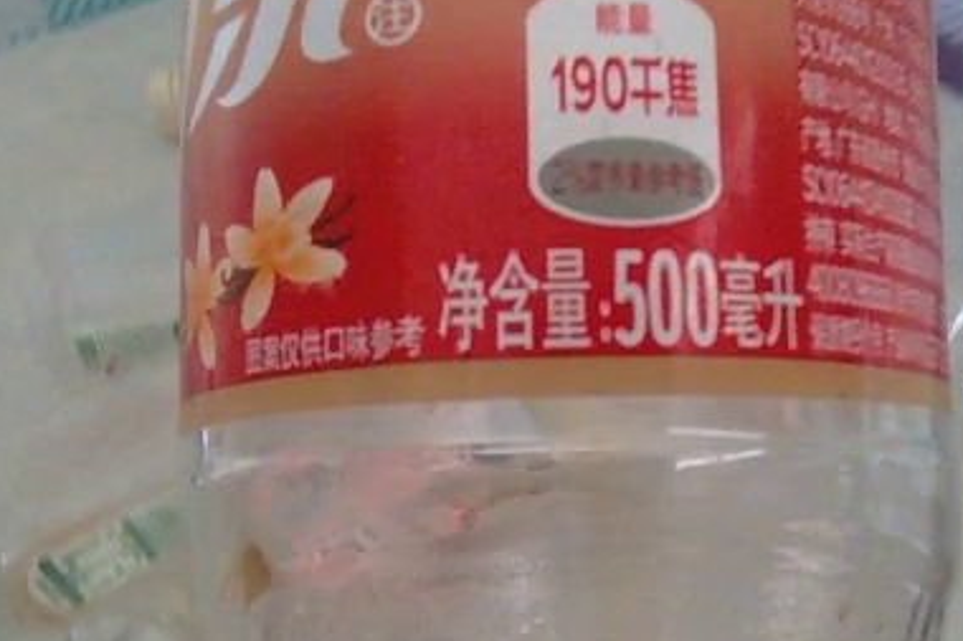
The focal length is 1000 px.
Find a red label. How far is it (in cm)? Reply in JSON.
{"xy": [558, 95], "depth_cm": 5.9}
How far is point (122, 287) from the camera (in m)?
0.396
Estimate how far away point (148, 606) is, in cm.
36.0
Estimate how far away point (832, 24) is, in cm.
6.6
